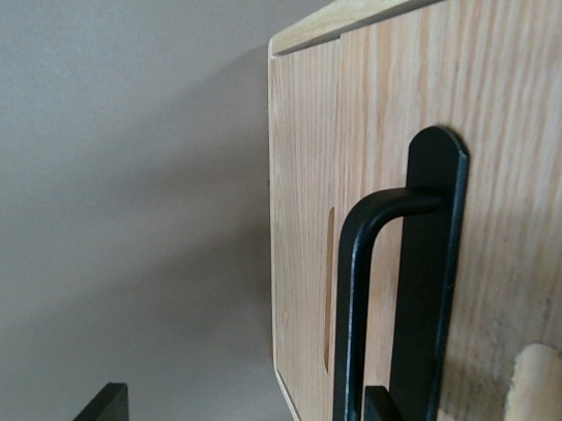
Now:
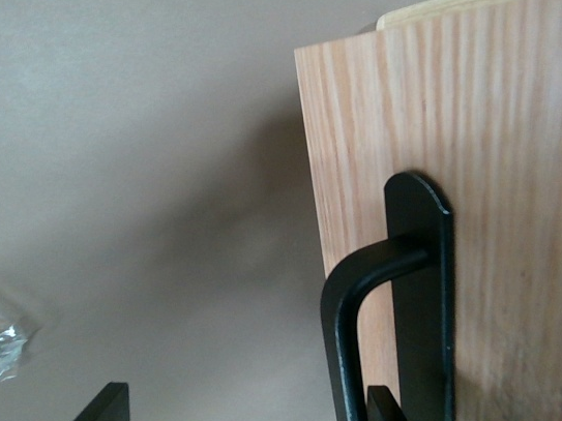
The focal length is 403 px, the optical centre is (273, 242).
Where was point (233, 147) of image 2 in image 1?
[95, 147]
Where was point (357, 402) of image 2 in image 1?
on the gripper
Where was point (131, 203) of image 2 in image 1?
out of view
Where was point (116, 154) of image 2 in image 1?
out of view
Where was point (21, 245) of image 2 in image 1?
out of view
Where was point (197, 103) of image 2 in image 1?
[56, 97]
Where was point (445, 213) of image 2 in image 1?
moved
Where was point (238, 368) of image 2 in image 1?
[88, 380]
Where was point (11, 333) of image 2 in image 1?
out of view
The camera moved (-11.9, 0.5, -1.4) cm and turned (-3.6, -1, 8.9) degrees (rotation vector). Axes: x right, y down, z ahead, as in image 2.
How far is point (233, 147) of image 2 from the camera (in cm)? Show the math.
Same point in image 1: (95, 147)
Lens distortion: small
Without the rotation = (95, 147) rotated by (3.6, 1, -8.9) degrees = (86, 149)
Shift in x = 86 - 233 = -147 px
Pixels from centre = 86 - 273 = -187 px
Depth = (focal length * move right - pixels from centre * move ahead) / shift = (403 * (-11.9) - (-187) * (-1.4)) / (-147) = (-4795.7 - 261.8) / (-147) = -5057.5 / (-147) = 34.4 cm
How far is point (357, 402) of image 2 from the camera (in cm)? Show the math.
Same point in image 1: it moves with the camera, so can't triangulate
Estimated depth ~ 13.9 cm
